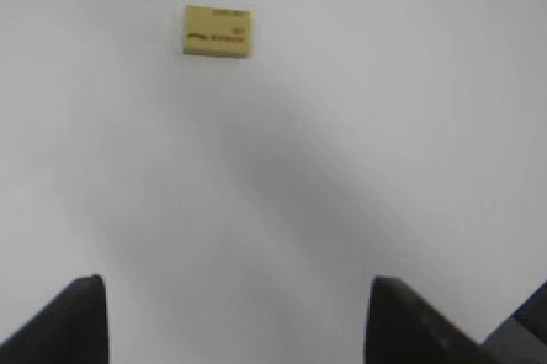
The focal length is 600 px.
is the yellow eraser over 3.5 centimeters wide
no
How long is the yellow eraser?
approx. 3.1 centimeters
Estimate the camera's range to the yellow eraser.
approx. 28.9 centimeters
